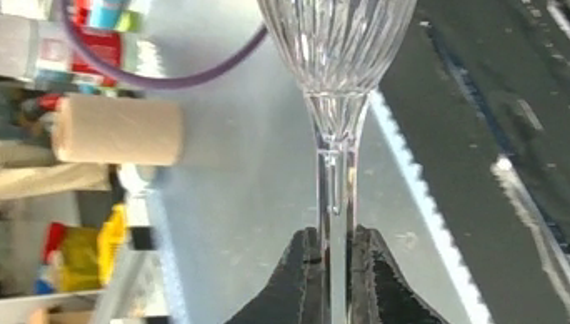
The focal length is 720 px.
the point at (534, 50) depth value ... 31.5cm
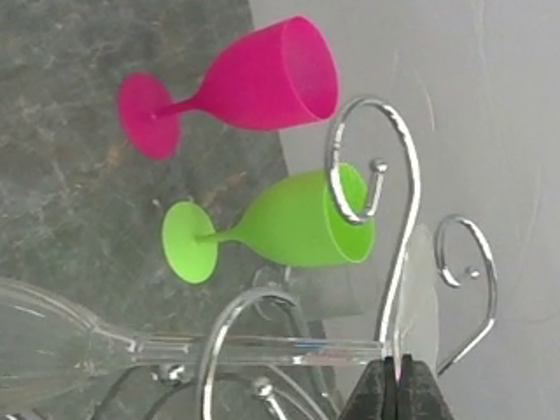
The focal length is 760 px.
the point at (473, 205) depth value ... 83.4cm
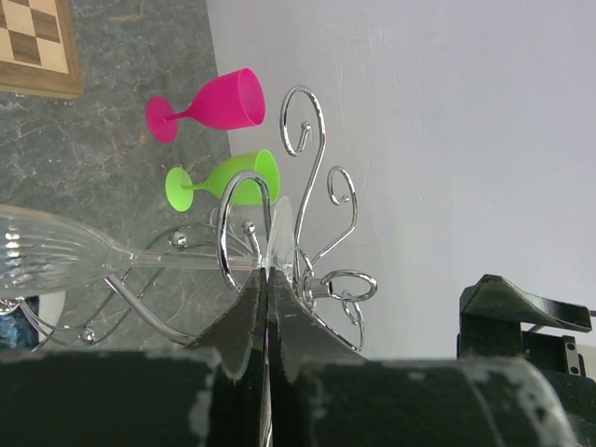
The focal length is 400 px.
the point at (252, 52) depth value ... 84.0cm
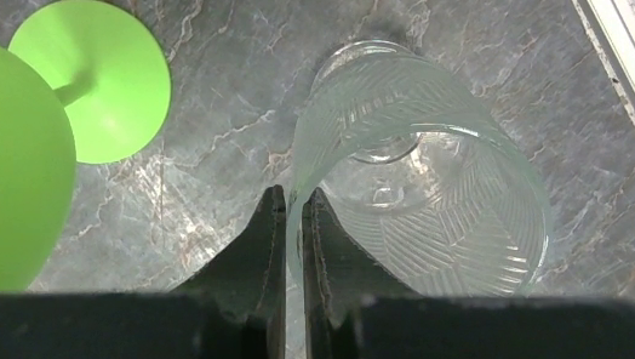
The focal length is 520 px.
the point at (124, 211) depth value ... 25.3cm
